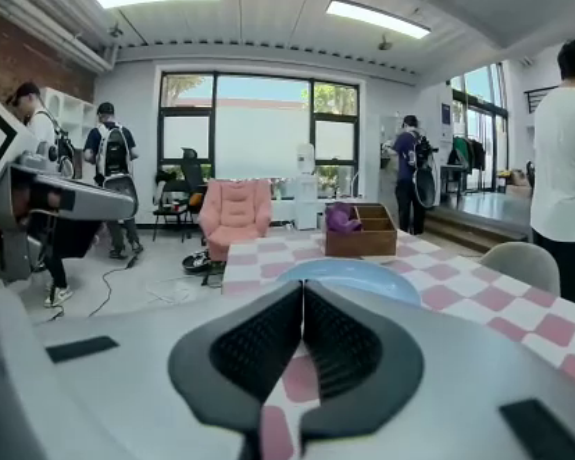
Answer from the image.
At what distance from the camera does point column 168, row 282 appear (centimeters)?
183.1 centimeters.
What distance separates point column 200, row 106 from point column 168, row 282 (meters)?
2.703 meters.
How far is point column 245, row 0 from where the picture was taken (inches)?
55.8 inches.
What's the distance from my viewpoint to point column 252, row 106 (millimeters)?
3037 millimeters.
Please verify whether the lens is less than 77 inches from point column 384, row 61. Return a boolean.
False
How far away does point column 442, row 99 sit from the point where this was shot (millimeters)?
3151 millimeters.
